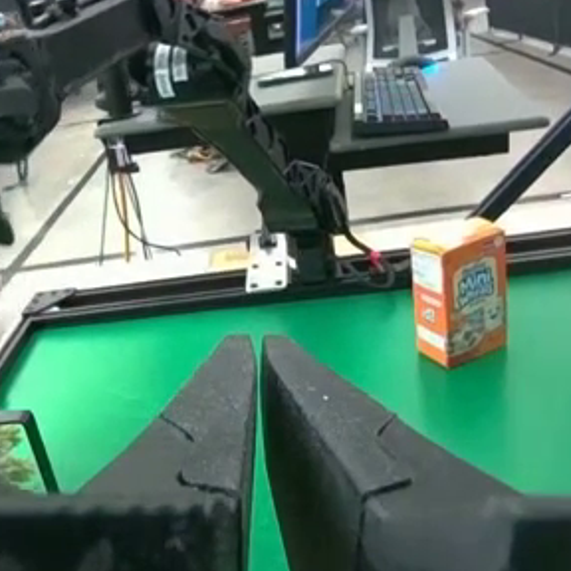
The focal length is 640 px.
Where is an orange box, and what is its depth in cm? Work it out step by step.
Pixel: (458, 256)
Endpoints: (456, 228), (464, 362)
Apparent size = √((464 − 456)² + (362 − 228)²) = 134 px
True size ≈ 12.9 cm
Distance from the camera = focal length × true size ÷ apparent size = 640 × 12.9 ÷ 134 = 61.6 cm
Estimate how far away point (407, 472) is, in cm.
6.2
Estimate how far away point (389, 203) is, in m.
3.14
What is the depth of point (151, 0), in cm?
41.1
